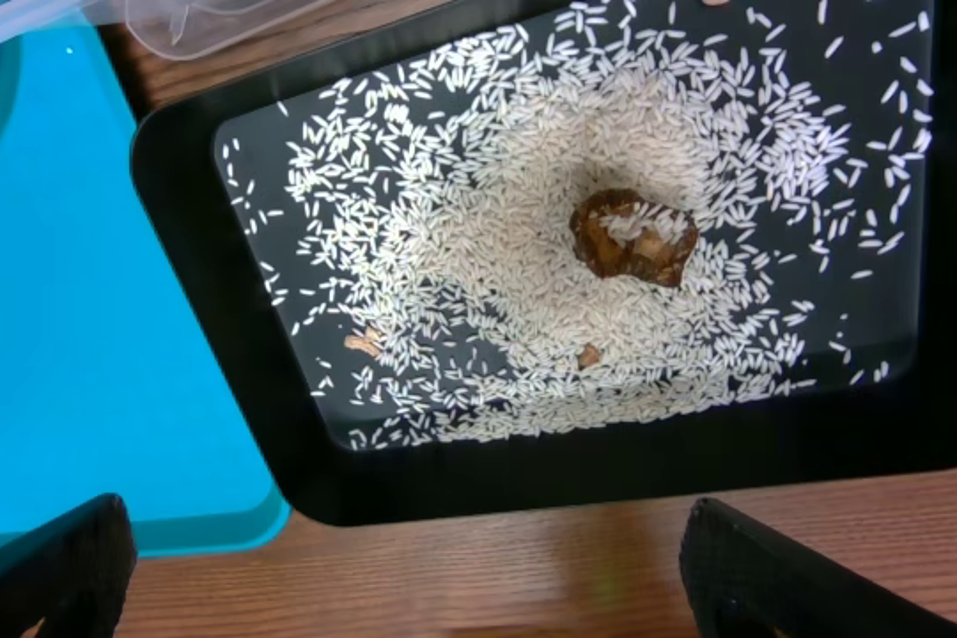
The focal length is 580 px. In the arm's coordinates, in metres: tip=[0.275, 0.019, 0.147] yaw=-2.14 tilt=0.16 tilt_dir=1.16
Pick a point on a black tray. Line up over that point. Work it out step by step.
Black tray: pixel (892, 427)
Spot straight below the gripper: (467, 240)
Offset right in the picture ≈ 0.166 m
Offset up in the picture ≈ -0.060 m
Picture right, in the arm's axes = (cos(yaw), sin(yaw)) = (cos(-2.14), sin(-2.14)) = (-0.539, -0.842)
Picture up, in the arm's axes = (-sin(yaw), cos(yaw)) = (0.842, -0.539)
Move = offset right × picture right + offset up × picture up = 0.166 × (-0.539, -0.842) + (-0.060) × (0.842, -0.539) = (-0.140, -0.107) m
Goal = tip + move = (0.275, 0.019) + (-0.140, -0.107) = (0.135, -0.088) m
Distance to move = √((-0.140)² + (-0.107)²) = 0.176 m
Lined up already (within 0.02 m)? 0.176 ≥ 0.02, so no
